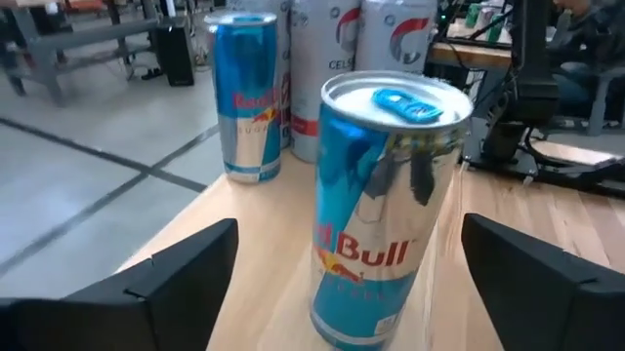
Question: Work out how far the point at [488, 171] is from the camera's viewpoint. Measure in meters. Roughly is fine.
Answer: 0.6 metres

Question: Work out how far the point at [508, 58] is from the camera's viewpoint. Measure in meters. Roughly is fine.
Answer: 1.3 metres

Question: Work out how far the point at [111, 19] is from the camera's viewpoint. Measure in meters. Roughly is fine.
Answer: 3.2 metres

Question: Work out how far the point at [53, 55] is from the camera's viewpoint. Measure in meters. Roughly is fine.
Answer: 2.7 metres

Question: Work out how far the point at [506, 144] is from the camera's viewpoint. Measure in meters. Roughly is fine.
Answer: 0.6 metres

